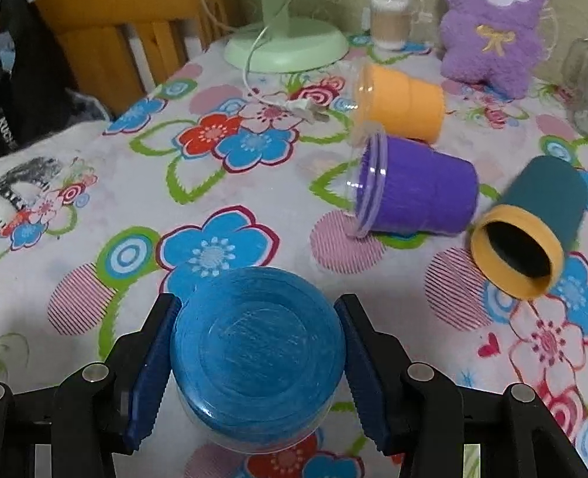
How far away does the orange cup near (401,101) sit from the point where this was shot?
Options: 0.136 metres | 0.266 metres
0.266 metres
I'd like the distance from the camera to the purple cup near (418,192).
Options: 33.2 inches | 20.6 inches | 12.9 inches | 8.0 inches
8.0 inches
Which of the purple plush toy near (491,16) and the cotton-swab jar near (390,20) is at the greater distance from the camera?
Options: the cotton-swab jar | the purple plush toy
the cotton-swab jar
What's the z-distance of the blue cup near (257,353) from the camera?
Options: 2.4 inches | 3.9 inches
3.9 inches
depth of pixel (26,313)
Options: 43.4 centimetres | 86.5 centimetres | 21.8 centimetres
21.8 centimetres
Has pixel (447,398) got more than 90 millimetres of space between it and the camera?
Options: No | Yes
No
